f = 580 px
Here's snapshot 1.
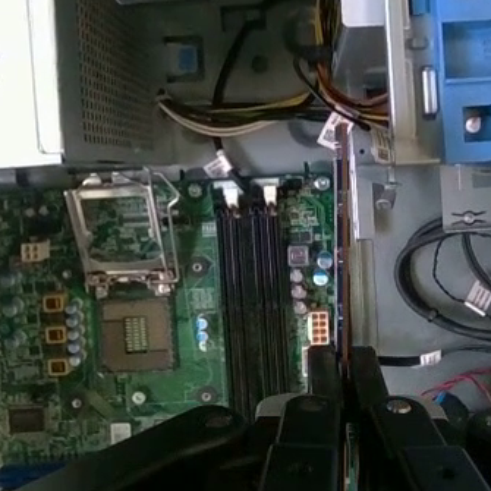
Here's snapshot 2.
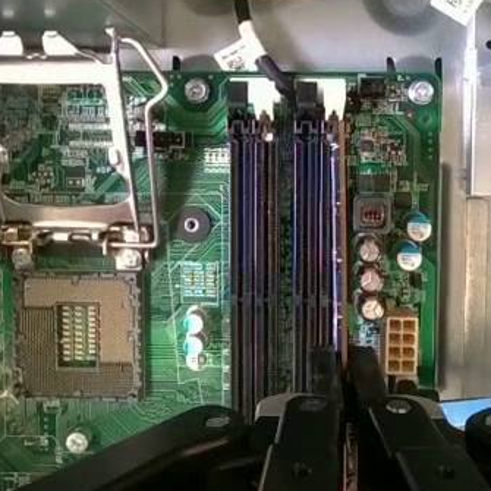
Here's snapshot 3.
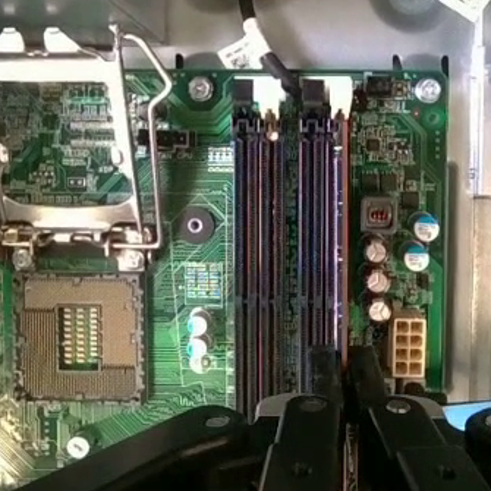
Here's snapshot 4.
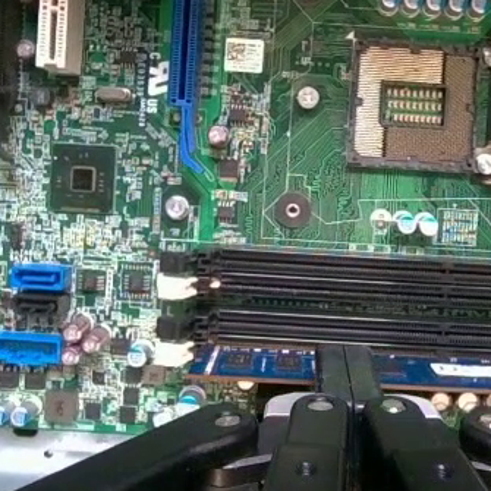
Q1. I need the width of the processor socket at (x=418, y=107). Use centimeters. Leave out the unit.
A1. 4.1

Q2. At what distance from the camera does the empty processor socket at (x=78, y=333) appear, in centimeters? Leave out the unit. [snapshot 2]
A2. 19.1

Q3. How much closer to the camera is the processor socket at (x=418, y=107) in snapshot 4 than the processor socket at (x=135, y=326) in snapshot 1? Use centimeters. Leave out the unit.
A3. 13.3

